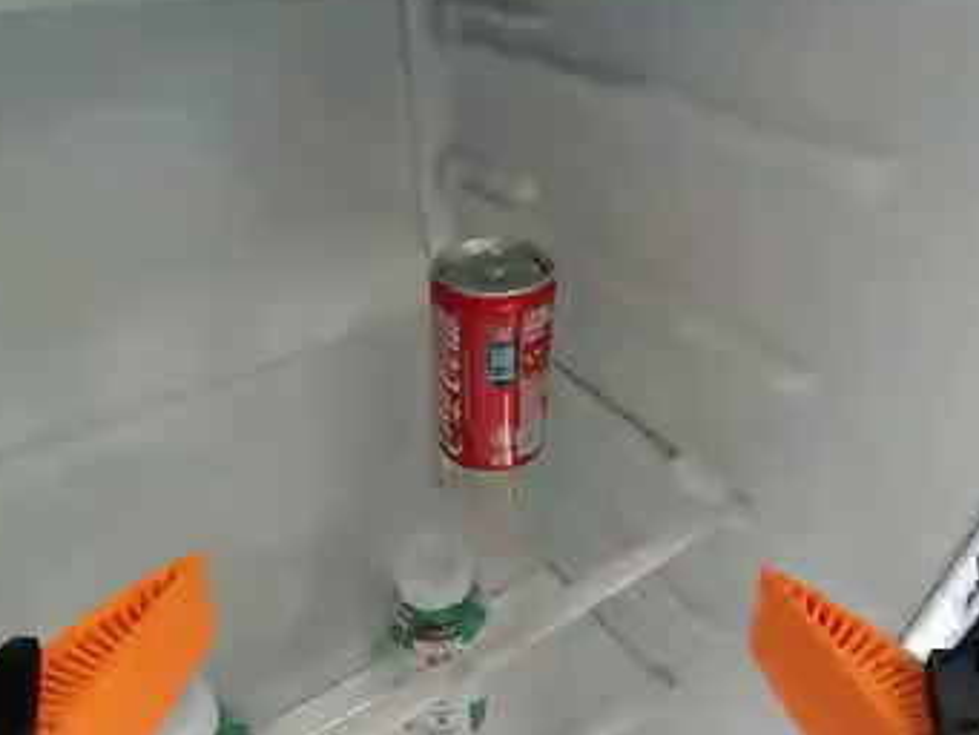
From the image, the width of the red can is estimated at 52 mm.
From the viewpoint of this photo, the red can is 295 mm away.
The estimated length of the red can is 110 mm.
